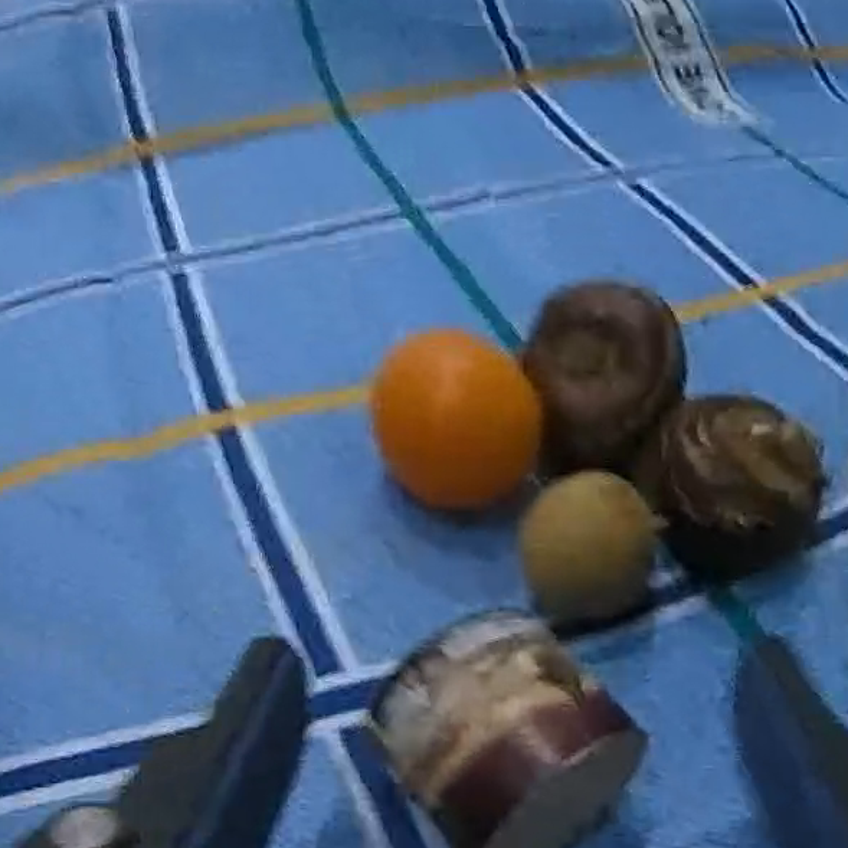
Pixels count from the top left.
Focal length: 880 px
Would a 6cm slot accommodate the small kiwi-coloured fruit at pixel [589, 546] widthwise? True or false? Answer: true
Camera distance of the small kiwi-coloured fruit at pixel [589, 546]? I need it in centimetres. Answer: 15.7
